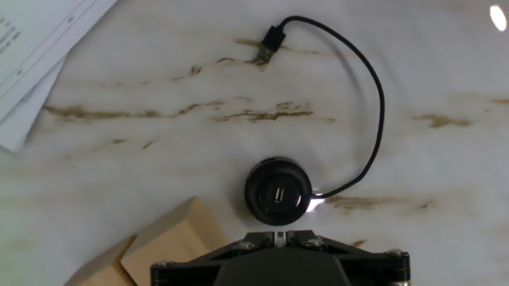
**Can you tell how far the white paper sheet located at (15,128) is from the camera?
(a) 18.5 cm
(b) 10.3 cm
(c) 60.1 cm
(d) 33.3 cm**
(d) 33.3 cm

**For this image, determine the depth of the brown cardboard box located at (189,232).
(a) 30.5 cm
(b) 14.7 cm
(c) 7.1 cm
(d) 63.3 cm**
(a) 30.5 cm

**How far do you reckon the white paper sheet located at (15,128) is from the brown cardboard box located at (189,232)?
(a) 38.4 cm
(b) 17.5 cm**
(b) 17.5 cm

